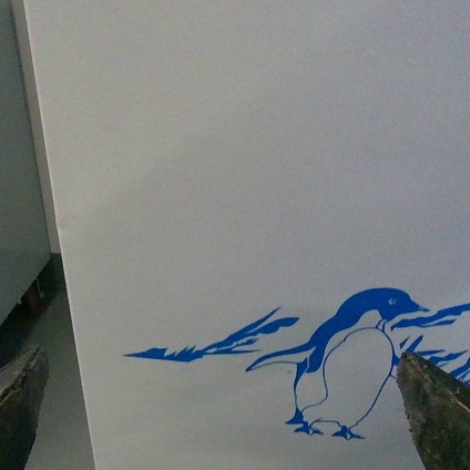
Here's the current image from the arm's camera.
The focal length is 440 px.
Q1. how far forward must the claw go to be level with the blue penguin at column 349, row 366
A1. 13.8 cm or so.

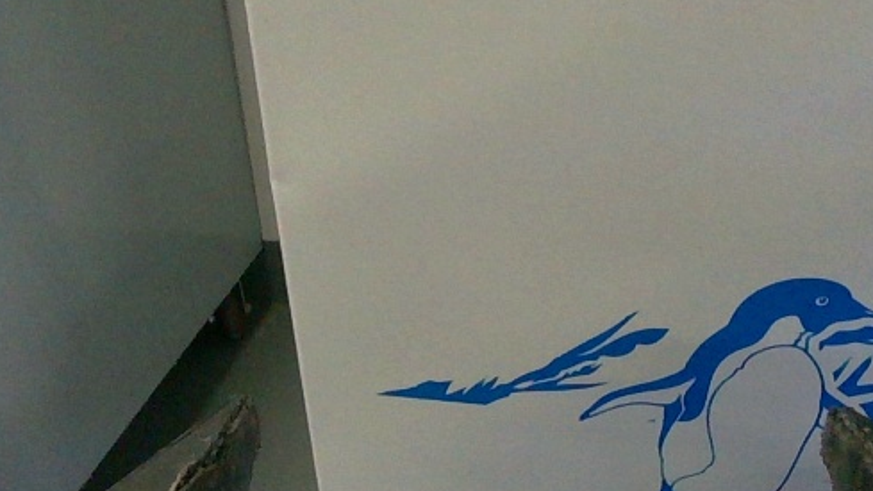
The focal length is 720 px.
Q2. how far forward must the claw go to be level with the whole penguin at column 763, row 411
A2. 13.7 cm or so.

